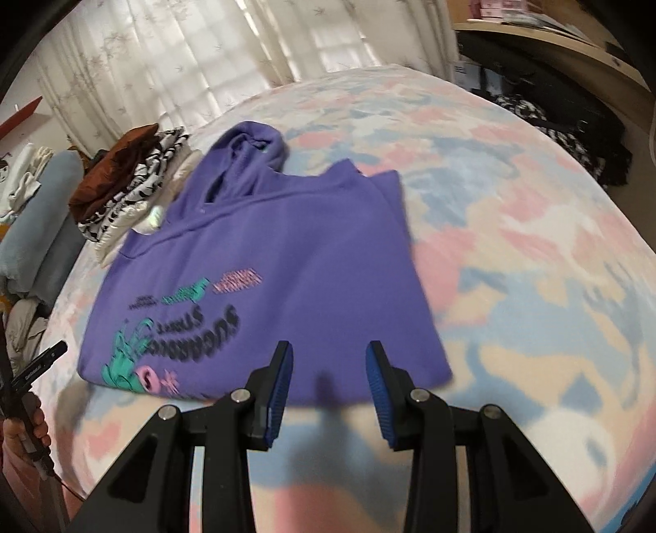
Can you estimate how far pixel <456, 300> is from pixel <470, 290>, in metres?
0.016 m
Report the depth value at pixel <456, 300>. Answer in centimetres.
17.9 cm
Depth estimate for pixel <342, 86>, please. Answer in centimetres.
66.0 cm
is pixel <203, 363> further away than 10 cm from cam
yes
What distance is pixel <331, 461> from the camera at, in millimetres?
132 mm
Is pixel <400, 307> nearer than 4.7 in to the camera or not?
no
